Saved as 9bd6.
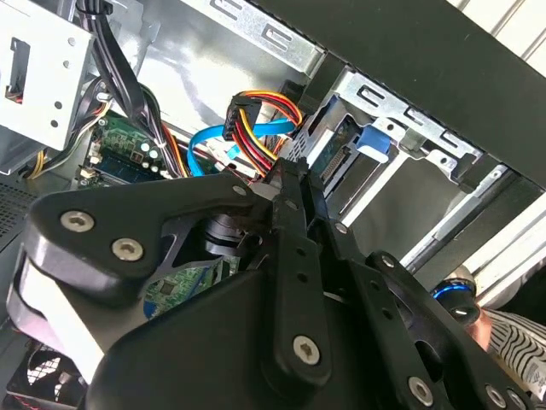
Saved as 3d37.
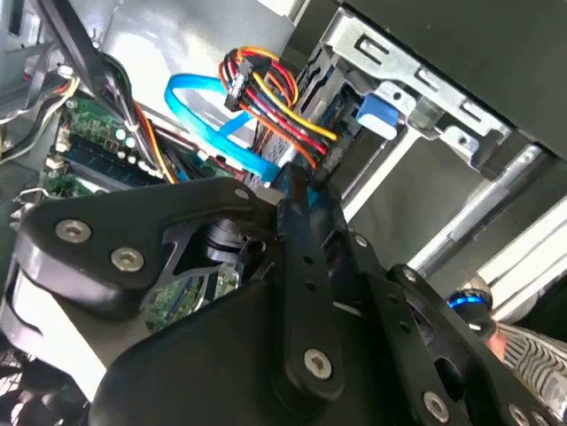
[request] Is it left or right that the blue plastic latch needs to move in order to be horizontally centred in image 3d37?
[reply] left
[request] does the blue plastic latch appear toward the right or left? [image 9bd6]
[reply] right
